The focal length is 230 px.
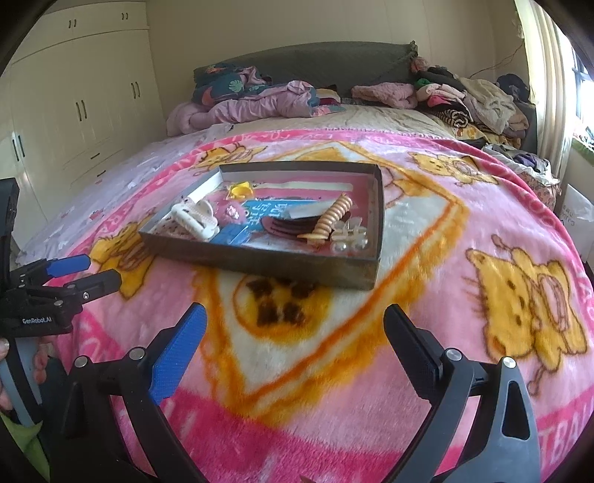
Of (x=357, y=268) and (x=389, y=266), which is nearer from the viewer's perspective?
(x=357, y=268)

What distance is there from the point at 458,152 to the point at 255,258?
61.8 centimetres

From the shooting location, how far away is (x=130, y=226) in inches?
14.35

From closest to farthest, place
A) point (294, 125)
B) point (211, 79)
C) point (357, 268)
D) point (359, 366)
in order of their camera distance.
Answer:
point (359, 366) < point (357, 268) < point (294, 125) < point (211, 79)

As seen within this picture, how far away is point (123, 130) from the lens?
1.744 meters

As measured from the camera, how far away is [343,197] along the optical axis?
0.251m

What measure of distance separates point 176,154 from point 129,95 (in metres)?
2.095

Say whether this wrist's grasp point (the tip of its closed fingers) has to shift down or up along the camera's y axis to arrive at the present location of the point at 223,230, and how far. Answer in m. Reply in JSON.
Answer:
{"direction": "up", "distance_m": 0.052}

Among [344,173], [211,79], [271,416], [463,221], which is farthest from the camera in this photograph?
[211,79]

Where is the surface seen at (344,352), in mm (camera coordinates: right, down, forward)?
(38, 84, 160)

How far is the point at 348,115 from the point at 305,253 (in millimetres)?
1157

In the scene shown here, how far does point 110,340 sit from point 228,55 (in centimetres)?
261.3

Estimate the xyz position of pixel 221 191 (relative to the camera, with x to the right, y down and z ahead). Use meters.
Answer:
(-0.139, -0.097, 0.403)

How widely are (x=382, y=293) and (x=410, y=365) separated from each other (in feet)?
0.402

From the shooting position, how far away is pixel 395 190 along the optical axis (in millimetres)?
340

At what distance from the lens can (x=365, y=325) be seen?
0.568 ft

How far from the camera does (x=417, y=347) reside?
73mm

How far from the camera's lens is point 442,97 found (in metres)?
1.049

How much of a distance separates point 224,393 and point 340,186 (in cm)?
32.8

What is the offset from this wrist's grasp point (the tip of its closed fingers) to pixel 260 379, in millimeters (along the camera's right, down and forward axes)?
(-28, 68, 23)

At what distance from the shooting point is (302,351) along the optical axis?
0.167 metres

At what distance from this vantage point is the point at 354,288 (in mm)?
202

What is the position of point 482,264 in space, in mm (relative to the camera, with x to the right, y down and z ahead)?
(212, 24, 193)

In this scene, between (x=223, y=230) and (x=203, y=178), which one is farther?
(x=203, y=178)

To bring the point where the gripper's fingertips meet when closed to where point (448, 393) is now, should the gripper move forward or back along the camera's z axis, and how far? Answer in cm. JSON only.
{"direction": "back", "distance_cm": 8.3}

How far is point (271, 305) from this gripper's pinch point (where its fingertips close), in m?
0.079

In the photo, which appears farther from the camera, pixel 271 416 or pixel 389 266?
pixel 389 266
